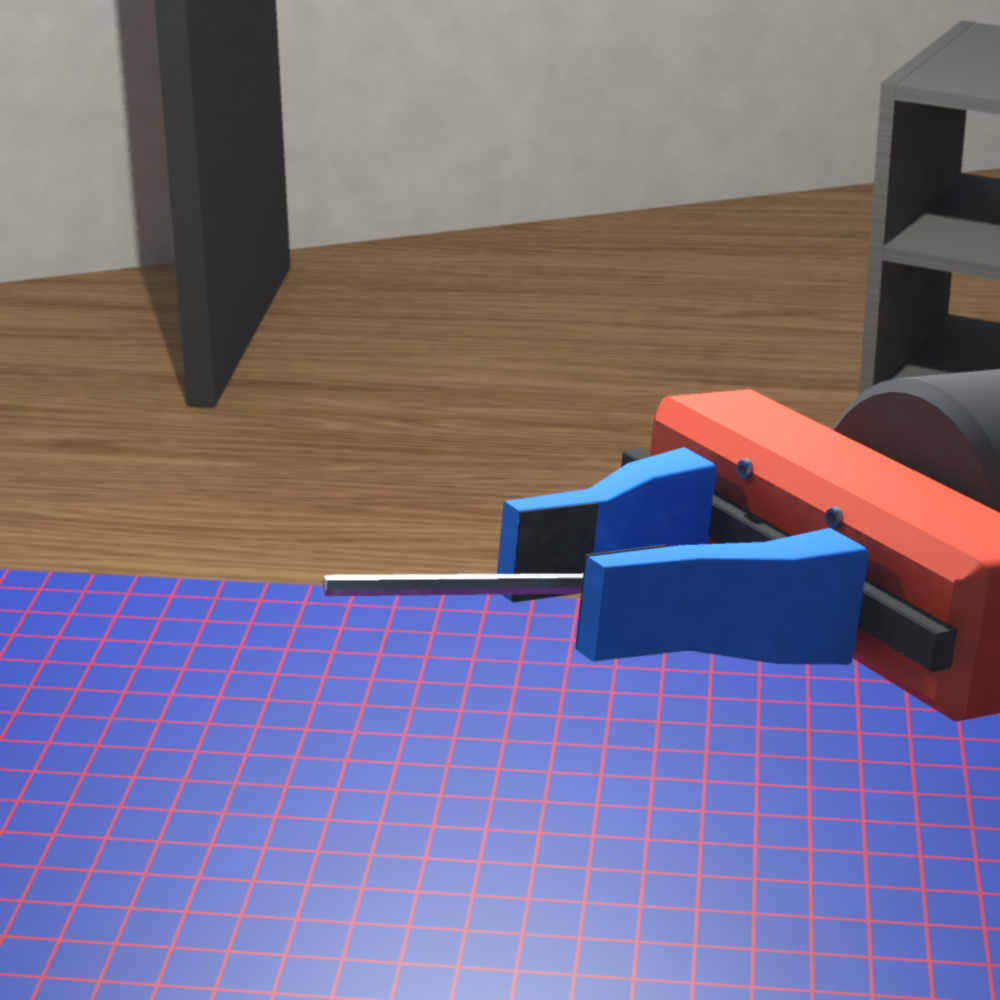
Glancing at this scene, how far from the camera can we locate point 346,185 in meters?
3.371

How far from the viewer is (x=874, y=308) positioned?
1.858 meters

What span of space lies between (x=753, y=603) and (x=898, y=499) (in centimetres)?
4.7

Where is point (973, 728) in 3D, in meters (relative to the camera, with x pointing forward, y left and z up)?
(0.898, -0.191, -0.092)

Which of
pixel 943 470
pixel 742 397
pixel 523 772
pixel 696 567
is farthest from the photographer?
pixel 523 772

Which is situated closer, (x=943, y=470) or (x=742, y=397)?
(x=943, y=470)

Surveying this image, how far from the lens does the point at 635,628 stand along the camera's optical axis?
472 mm

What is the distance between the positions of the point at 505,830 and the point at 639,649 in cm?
37.7

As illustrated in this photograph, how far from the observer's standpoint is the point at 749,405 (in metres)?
0.558

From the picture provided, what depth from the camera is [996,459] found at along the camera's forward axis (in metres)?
0.505

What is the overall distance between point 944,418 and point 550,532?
0.097 m

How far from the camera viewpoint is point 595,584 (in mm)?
467

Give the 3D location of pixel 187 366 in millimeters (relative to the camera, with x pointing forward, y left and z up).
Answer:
(2856, 401, 171)

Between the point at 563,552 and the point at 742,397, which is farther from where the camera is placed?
the point at 742,397

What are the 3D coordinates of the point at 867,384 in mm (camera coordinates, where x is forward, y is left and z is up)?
(1891, -312, 98)

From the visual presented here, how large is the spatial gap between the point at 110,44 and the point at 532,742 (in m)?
2.465

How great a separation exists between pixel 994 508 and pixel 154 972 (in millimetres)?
385

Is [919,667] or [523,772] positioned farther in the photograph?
[523,772]

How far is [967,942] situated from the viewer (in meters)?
0.778

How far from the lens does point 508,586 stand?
18.78 inches

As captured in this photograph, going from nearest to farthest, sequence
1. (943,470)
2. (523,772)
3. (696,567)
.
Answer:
(696,567) < (943,470) < (523,772)

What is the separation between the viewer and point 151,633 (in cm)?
97.0

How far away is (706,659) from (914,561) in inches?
18.69
